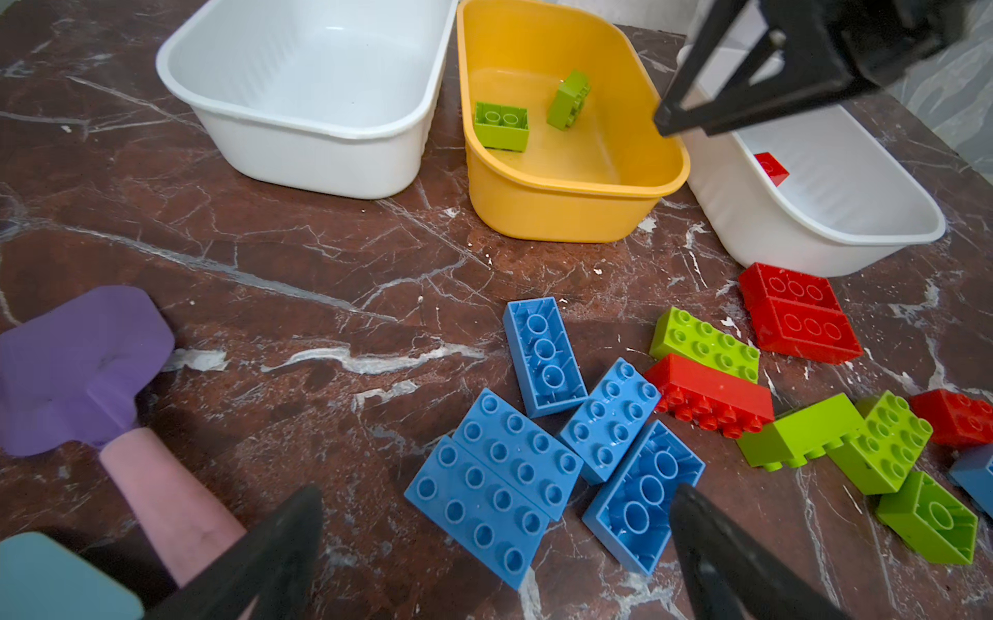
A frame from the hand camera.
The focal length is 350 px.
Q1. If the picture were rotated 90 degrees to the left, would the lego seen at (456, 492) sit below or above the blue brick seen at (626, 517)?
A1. Below

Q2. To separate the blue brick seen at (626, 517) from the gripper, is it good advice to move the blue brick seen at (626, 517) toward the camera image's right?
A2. Yes

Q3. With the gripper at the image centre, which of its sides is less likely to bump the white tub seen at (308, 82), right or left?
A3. Right

